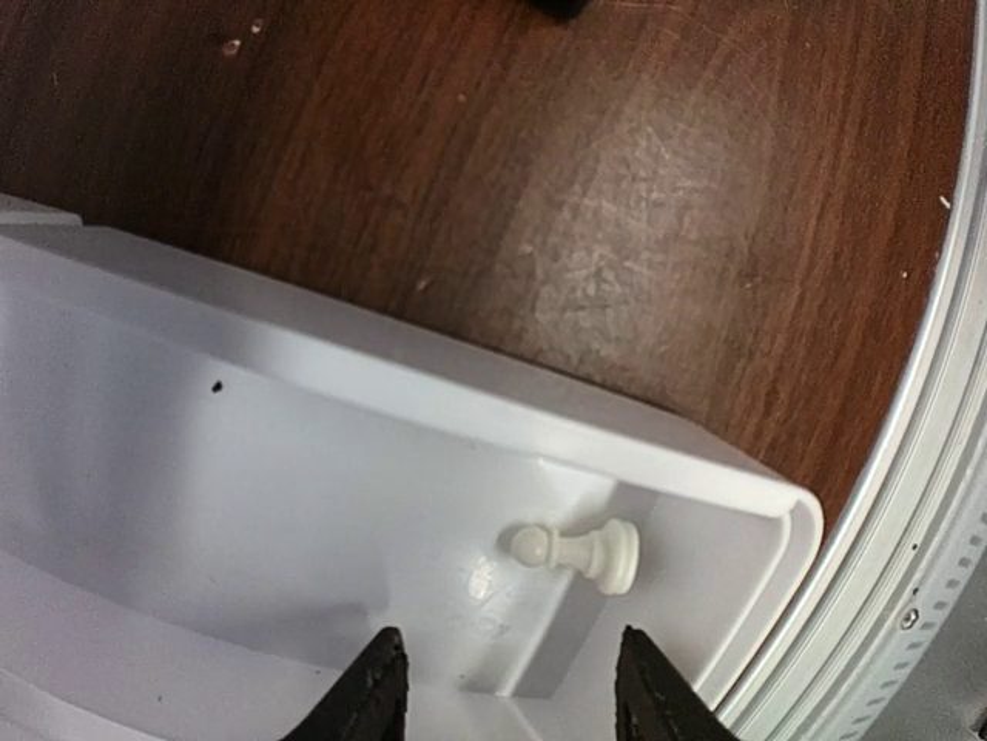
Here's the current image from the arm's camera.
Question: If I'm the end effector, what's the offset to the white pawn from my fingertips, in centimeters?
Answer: 1.8 cm right; 1.6 cm up; 1.3 cm forward

